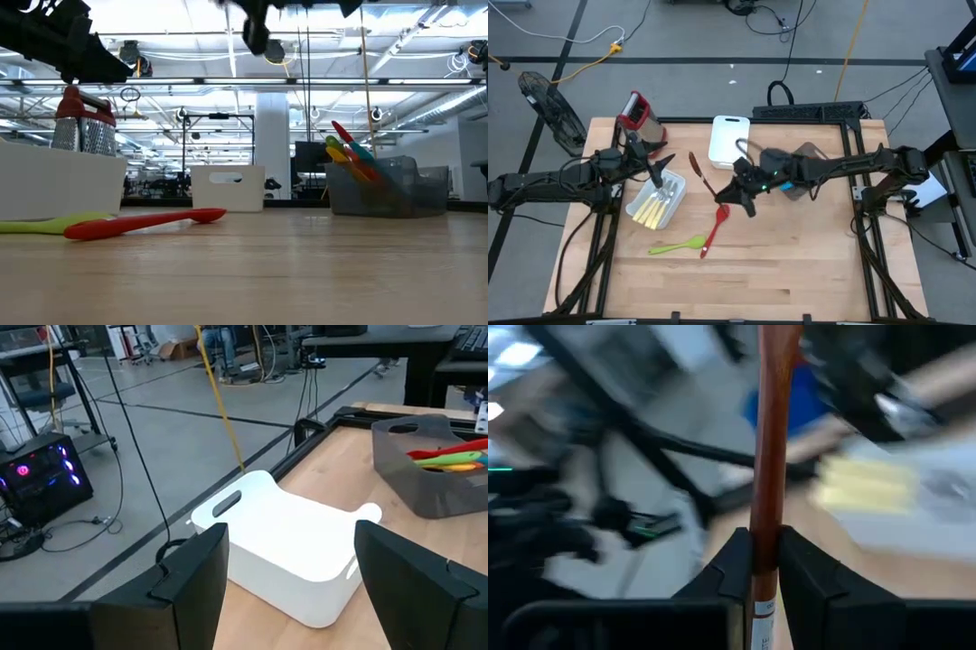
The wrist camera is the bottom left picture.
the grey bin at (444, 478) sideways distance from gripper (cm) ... 22.2 right
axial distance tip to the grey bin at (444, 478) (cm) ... 27.9
